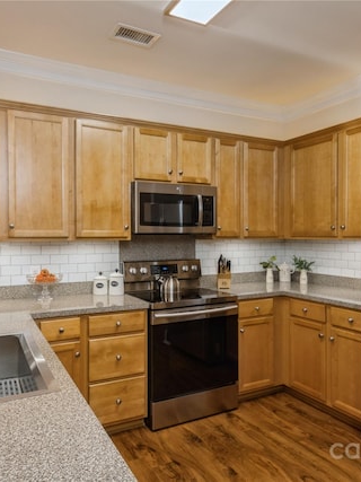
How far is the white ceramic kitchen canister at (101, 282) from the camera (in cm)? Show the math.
Endpoints: (100, 271), (100, 295)
Actual size ≈ 18.8 cm
Apparent size = 295 - 271 = 24 px
Focal length ≈ 370 px
Distance from the camera = focal length * actual size / apparent size = 370 * 18.8 / 24 = 289.8 cm
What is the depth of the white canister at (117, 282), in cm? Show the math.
Endpoints: (116, 269), (116, 295)
Actual size ≈ 21.4 cm
Apparent size = 295 - 269 = 26 px
Distance from the camera = focal length * actual size / apparent size = 370 * 21.4 / 26 = 304.5 cm
